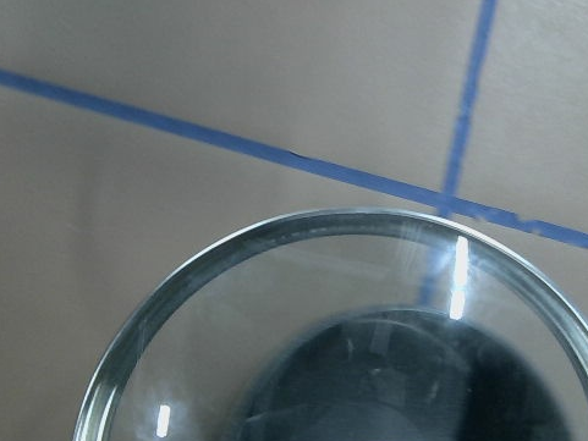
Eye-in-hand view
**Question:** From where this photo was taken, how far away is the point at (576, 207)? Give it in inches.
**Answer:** Approximately 14.3 in.

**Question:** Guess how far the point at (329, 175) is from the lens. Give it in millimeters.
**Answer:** Approximately 363 mm.

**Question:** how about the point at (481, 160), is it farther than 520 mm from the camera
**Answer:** No.

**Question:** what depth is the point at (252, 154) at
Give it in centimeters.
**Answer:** Approximately 36.3 cm.

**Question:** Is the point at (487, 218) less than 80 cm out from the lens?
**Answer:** Yes.

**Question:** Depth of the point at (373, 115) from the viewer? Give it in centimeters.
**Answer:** Approximately 36.7 cm.

